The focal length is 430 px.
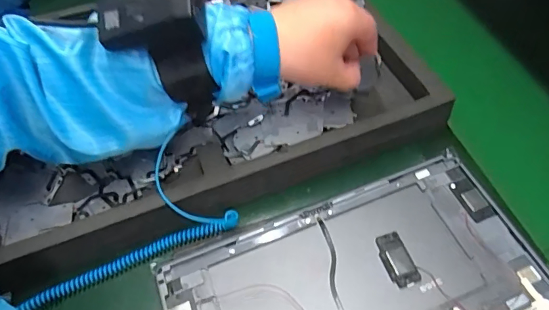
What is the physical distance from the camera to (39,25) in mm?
306

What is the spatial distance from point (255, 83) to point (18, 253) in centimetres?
20.6

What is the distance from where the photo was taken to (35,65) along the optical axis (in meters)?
0.30

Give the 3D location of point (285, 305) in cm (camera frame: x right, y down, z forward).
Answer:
(0.8, 10.4, 30.1)

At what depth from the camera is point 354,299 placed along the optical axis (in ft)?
0.99

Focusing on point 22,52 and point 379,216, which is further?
point 379,216

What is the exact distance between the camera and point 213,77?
1.049ft

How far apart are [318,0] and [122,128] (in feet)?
0.59

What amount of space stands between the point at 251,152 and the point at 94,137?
0.399 ft

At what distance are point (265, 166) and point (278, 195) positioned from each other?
3.3cm

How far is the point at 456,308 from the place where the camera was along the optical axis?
287 mm

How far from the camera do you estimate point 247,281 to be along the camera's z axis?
1.025 ft

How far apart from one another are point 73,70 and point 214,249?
6.25 inches

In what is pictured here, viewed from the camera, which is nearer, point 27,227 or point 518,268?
point 518,268

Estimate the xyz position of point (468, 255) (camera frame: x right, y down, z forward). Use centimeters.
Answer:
(14.1, 7.3, 30.9)

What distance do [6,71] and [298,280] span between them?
24.1 cm

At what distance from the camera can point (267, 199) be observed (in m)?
0.37

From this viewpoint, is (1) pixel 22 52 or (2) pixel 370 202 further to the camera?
(2) pixel 370 202

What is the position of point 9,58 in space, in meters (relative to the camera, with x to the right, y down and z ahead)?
(-0.171, -0.062, 0.289)

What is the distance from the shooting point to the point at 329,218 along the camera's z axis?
1.114 feet

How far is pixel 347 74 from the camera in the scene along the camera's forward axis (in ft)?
1.14
